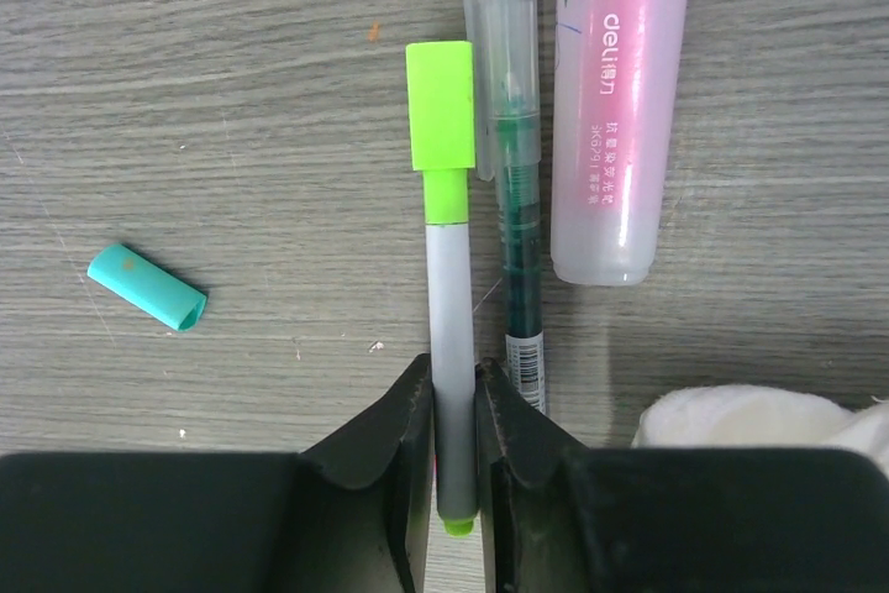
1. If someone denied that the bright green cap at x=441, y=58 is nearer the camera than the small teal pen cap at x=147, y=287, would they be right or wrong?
wrong
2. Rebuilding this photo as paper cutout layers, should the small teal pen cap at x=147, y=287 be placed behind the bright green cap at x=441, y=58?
yes
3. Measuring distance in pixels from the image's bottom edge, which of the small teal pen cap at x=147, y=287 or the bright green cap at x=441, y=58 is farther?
the bright green cap
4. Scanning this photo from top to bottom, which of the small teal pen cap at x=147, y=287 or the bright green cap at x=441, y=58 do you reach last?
the small teal pen cap
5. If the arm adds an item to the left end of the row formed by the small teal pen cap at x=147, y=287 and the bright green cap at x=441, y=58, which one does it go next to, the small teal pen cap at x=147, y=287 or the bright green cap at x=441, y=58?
the small teal pen cap
